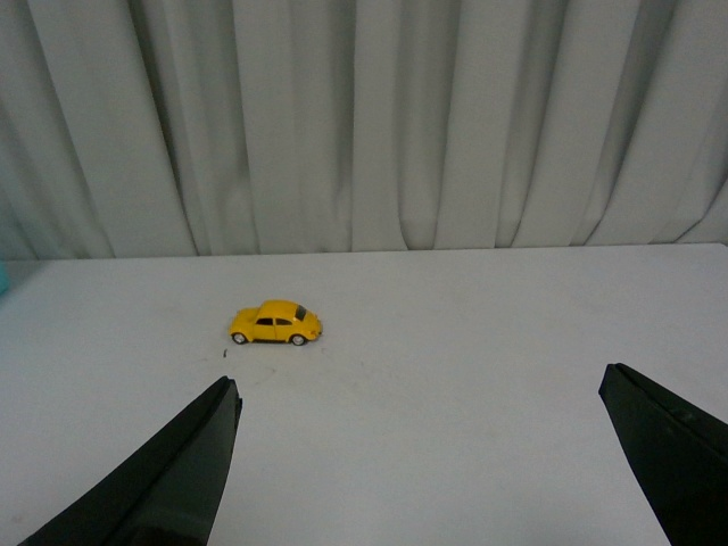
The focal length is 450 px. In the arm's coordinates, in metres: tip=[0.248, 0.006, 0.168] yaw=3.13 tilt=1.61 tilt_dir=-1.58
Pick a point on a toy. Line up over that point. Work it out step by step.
Toy: pixel (281, 321)
Going straight down, the gripper lands: below the picture
Gap right in the picture: about -0.100 m
Gap up in the picture: about 0.325 m
Picture right, in the arm's axes = (cos(yaw), sin(yaw)) = (cos(3.13), sin(3.13)) = (-1.000, 0.012)
Picture up, in the arm's axes = (-sin(yaw), cos(yaw)) = (-0.012, -1.000)
Move = gap right * picture right + gap up * picture up = -0.100 * (-1.000, 0.012) + 0.325 * (-0.012, -1.000) = (0.096, -0.326) m
Goal = tip + move = (0.248, 0.006) + (0.096, -0.326) = (0.344, -0.320) m
Length of the move = sqrt(0.096^2 + (-0.326)^2) = 0.340 m
Lined up already (within 0.02 m)? 0.340 >= 0.02, so no
